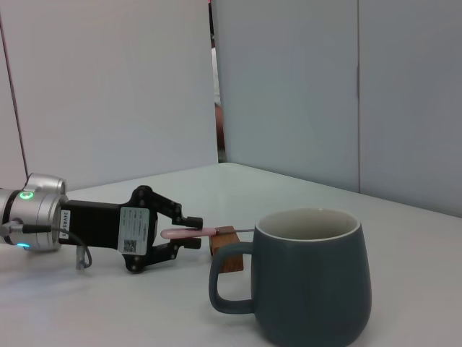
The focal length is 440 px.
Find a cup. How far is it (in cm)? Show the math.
Pixel: (310, 300)
Edges: (209, 277), (369, 277)
Span in the image = 369 - 209 = 160 px
True span ≈ 11.8 cm
Depth = focal length * true span / span in the image = 440 * 11.8 / 160 = 32.5 cm
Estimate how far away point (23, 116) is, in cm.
79.1
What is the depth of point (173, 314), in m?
0.381
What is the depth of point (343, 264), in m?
0.303
